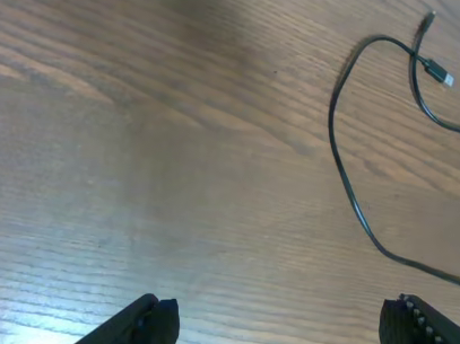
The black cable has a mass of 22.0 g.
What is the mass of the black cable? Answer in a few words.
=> 22.0 g
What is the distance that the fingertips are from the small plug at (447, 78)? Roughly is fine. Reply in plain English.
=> Straight-line range from the fingertips to the small plug at (447, 78): 42 cm.
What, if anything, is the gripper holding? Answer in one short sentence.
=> The gripper is not holding anything.
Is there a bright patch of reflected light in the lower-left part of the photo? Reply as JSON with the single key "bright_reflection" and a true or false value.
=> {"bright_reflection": true}
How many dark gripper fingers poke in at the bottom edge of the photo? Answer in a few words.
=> Two fingers
